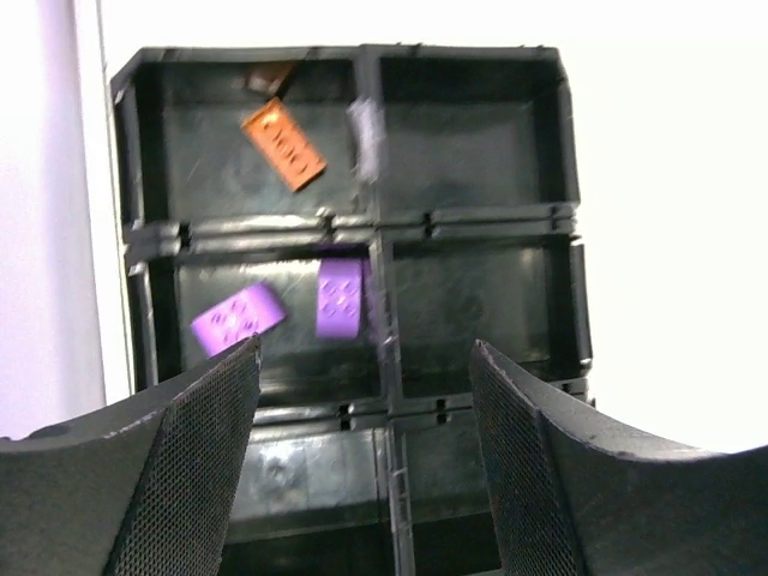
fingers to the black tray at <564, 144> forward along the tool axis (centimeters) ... 23.6
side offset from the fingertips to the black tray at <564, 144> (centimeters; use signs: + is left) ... -14.3
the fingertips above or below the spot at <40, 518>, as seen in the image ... above
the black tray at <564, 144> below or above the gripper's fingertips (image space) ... above
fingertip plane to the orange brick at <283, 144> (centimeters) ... 23.6
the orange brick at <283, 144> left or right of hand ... left
